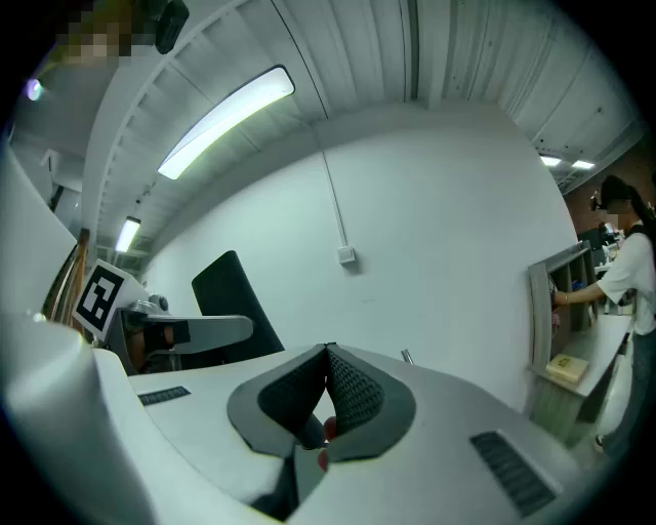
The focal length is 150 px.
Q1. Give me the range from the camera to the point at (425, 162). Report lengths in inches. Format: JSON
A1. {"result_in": 32.7}

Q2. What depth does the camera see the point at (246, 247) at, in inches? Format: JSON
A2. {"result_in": 44.2}

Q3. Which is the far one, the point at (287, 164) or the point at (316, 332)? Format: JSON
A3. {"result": "point at (287, 164)"}

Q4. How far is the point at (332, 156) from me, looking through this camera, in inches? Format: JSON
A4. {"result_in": 40.8}

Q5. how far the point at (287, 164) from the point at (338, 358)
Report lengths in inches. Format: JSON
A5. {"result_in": 56.3}

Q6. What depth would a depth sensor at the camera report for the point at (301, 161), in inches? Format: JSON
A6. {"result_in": 43.9}

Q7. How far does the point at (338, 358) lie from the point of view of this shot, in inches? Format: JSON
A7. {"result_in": 3.5}

